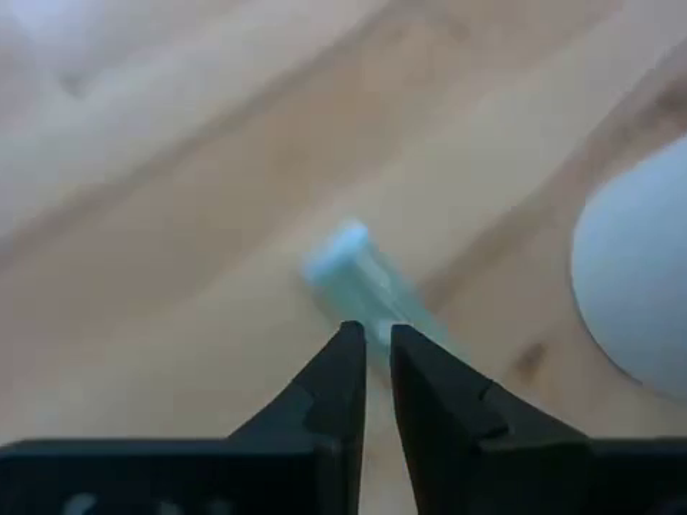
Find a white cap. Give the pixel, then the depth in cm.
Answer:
[335, 251], 17.0 cm

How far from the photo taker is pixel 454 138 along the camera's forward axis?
191mm

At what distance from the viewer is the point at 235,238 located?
16.6 centimetres

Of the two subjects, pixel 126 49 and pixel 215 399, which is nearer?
pixel 215 399

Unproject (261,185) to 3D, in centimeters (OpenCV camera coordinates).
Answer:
(-3.1, -2.7, 17.3)

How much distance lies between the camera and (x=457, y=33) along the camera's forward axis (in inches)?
8.05

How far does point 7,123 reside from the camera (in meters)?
0.163

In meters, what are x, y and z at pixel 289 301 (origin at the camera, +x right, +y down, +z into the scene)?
(-0.019, 0.015, 0.163)

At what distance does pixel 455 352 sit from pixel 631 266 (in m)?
0.065

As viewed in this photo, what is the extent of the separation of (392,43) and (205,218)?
0.358 feet

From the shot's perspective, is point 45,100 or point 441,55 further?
point 441,55

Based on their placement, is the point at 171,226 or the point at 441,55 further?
the point at 441,55

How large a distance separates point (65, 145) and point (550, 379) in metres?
0.196

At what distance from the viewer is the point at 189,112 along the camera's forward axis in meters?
0.175

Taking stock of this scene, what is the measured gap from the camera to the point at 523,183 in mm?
191

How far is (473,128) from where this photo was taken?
0.634 ft

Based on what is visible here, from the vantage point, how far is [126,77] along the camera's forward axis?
175 millimetres
